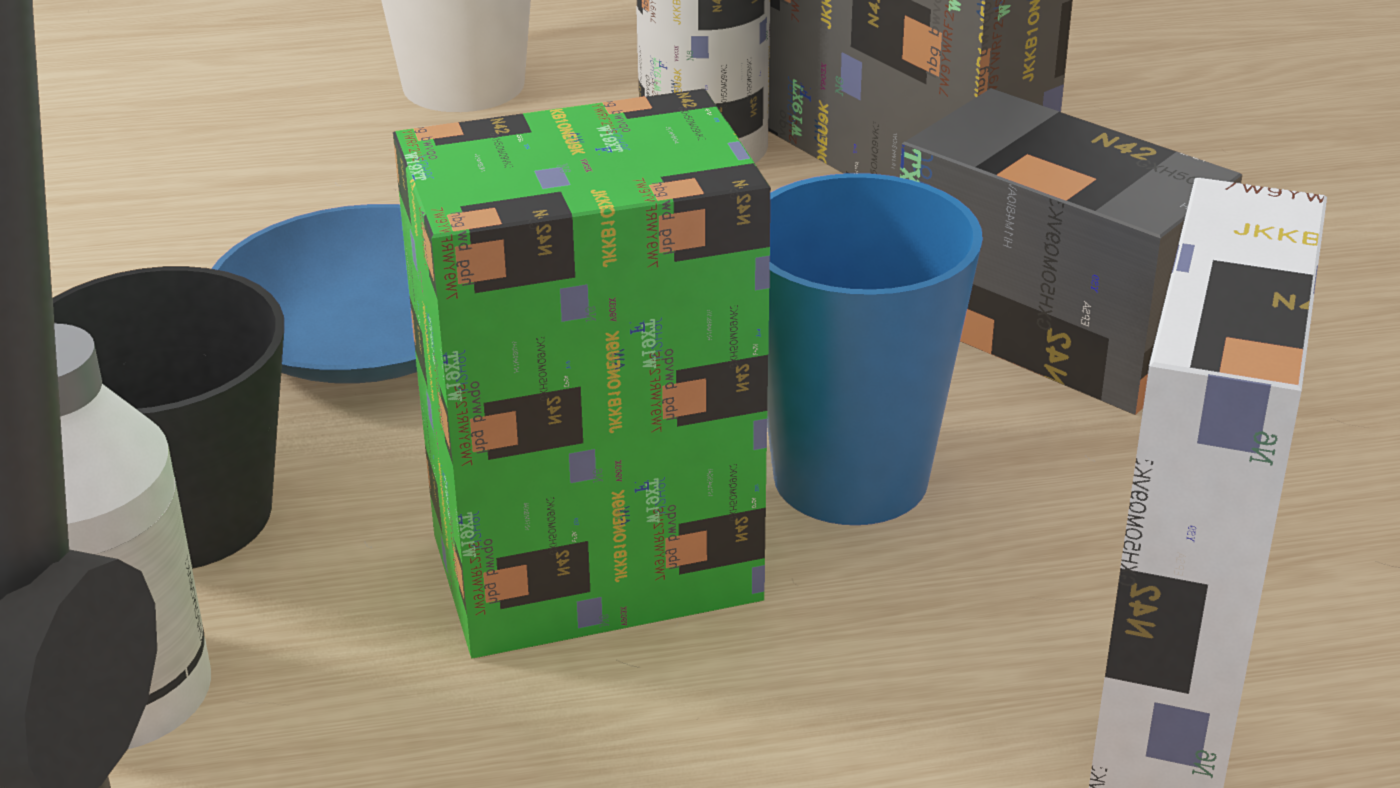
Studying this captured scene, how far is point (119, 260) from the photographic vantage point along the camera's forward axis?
0.871 metres

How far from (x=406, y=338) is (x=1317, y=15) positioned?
21.18 inches

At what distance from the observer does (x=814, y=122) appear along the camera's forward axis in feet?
3.058

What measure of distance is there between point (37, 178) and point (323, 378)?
359 millimetres

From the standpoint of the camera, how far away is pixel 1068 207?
2.456 feet

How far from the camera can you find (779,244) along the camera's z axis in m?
0.712

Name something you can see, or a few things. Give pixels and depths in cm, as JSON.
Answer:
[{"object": "cup", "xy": [863, 344], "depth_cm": 66.4}]

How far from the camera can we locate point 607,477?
637 mm

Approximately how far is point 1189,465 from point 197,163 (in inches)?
23.35

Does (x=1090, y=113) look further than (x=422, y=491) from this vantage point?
Yes

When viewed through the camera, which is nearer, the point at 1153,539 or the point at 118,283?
the point at 1153,539

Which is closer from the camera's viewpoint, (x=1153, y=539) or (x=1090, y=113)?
(x=1153, y=539)

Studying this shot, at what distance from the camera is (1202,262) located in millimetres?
500

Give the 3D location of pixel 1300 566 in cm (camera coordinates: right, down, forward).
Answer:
(20.6, 5.9, 69.9)

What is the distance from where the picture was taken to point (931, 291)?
2.154 feet

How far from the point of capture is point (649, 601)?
2.200 ft

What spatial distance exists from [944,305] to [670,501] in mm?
110

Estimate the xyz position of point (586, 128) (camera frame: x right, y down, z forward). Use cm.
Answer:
(-3.5, -8.1, 62.4)
